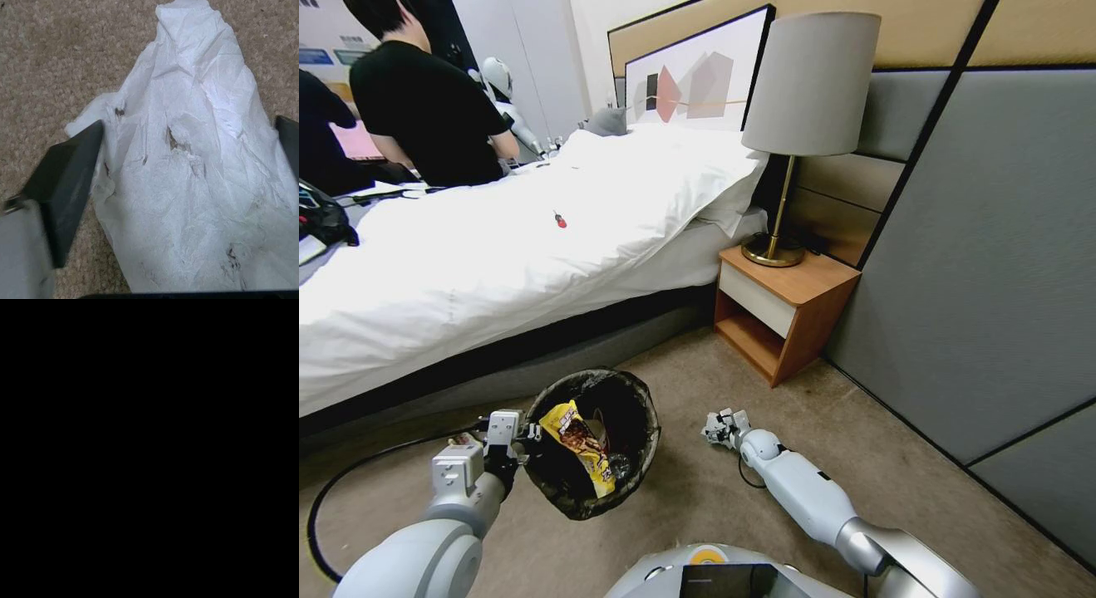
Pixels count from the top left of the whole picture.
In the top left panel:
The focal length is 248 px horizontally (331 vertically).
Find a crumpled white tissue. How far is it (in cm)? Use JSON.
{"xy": [193, 157], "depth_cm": 12.0}
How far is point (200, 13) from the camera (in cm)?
13.5
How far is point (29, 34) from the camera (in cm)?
14.5
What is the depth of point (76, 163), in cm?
9.9
